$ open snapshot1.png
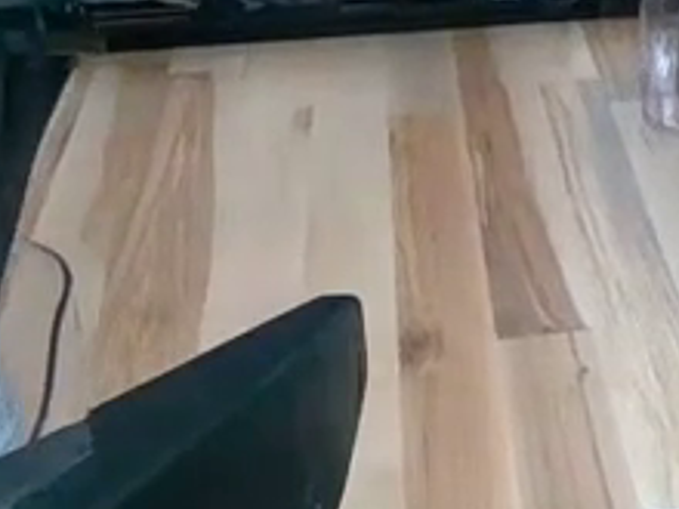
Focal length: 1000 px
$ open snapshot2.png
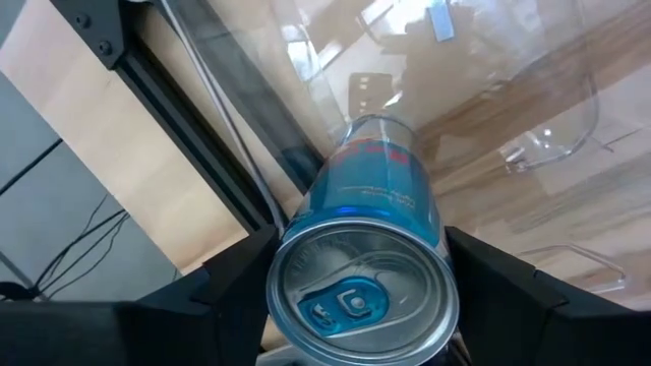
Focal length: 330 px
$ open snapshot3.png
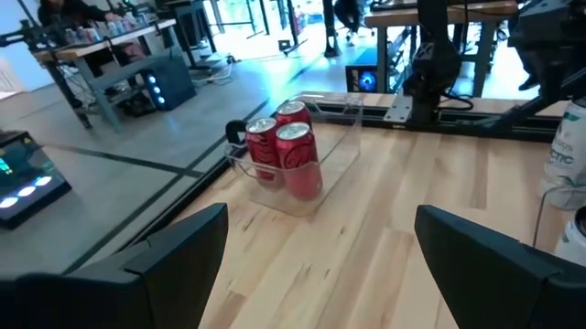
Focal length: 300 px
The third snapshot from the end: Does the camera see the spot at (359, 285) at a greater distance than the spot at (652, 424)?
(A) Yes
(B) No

A

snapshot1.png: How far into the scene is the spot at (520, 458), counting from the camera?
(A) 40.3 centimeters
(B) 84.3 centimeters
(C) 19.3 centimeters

A

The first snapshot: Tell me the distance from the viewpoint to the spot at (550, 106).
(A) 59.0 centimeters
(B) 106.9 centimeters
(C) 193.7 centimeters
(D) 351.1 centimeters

A

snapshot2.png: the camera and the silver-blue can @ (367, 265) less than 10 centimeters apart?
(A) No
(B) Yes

B

